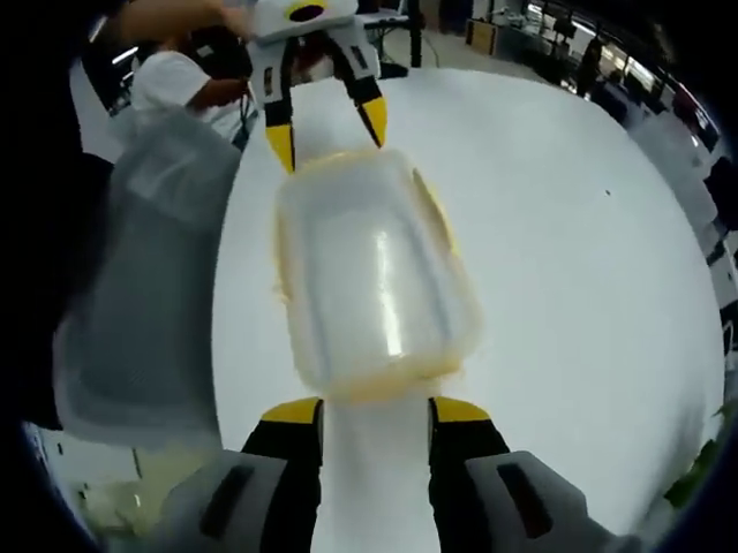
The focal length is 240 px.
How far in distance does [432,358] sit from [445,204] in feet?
0.532

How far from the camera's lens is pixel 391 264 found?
0.212 meters

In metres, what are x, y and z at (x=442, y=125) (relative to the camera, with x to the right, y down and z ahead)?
(0.110, -0.247, 0.311)

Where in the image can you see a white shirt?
[173, 81]

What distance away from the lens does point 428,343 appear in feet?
0.617

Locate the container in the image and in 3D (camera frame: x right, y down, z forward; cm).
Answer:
(375, 271), at (0.3, -1.0, 21.1)

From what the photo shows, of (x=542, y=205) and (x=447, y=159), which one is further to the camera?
(x=447, y=159)

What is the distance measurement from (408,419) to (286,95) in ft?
0.940

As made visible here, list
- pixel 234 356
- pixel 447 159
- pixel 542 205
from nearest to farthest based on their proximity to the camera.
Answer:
pixel 234 356 → pixel 542 205 → pixel 447 159

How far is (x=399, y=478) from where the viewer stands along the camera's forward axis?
0.152 m

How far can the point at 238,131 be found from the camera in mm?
608

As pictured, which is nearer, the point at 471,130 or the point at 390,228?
the point at 390,228

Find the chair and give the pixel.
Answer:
(150,288)

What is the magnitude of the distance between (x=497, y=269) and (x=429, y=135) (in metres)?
0.222

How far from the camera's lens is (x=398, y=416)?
0.571 ft

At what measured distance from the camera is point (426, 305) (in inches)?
7.84

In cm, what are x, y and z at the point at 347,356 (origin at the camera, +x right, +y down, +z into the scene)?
(-1.9, 6.0, 19.2)

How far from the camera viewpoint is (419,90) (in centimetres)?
37.2

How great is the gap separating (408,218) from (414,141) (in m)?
0.150

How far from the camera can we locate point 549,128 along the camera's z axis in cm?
31.4
